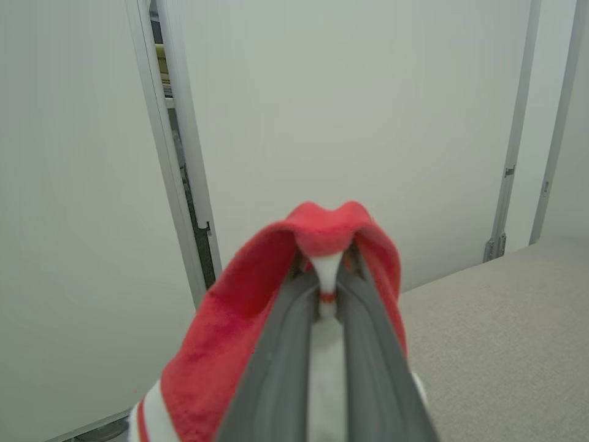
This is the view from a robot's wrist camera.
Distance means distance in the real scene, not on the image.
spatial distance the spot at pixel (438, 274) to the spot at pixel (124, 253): 929 millimetres.
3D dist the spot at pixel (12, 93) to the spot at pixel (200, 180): 304 millimetres.
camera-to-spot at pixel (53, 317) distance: 612 millimetres.
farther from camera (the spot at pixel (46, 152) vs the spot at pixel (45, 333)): The spot at pixel (45, 333).
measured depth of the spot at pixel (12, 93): 480 millimetres.
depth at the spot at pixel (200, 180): 623 millimetres.
